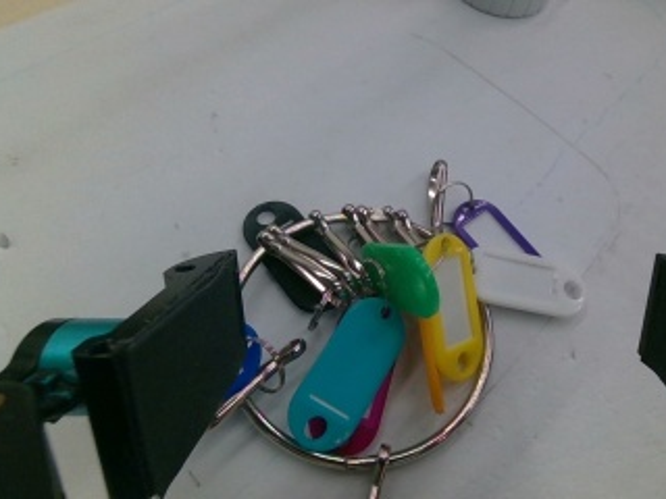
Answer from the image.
**Please estimate the real-world length of the blue tag at (334, 396), taking its longest visible dimension.
(A) 0.05 metres (B) 0.08 metres**
A

**Judging by the image, how wide do you think the blue tag at (334, 396) is? Round it.**
0.02 metres

**what depth is the blue tag at (334, 396) at
(A) 0.25 metres (B) 0.13 metres (C) 0.48 metres**
B

